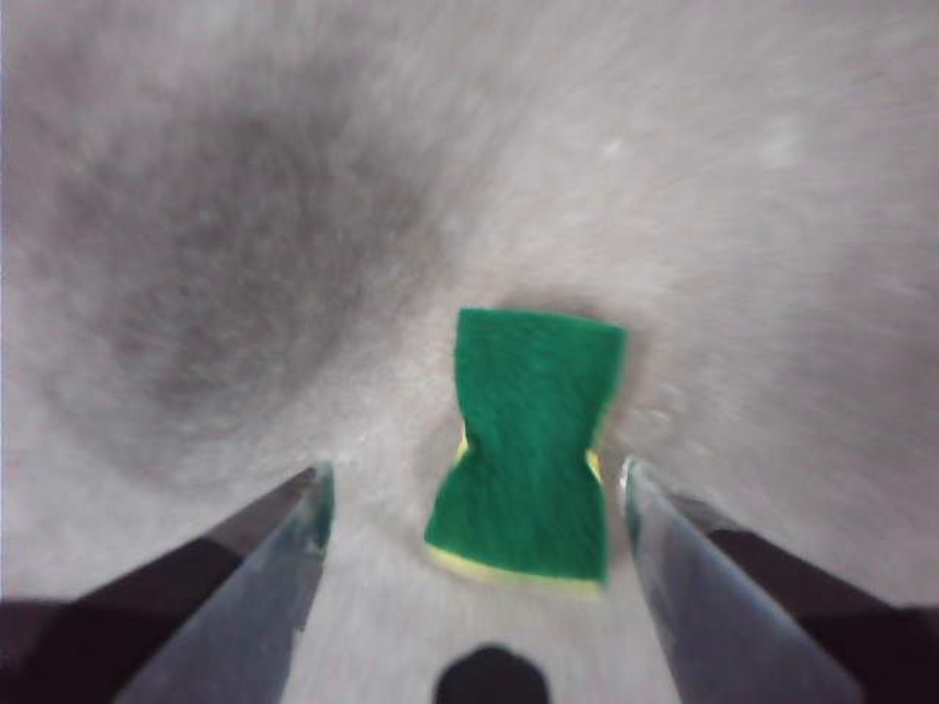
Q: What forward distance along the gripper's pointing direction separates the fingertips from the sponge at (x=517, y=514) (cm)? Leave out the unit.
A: 8.8
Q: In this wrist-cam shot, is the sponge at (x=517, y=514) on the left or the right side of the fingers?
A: right
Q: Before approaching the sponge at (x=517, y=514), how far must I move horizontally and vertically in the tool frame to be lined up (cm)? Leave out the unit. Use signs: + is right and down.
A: 1.3, 7.1
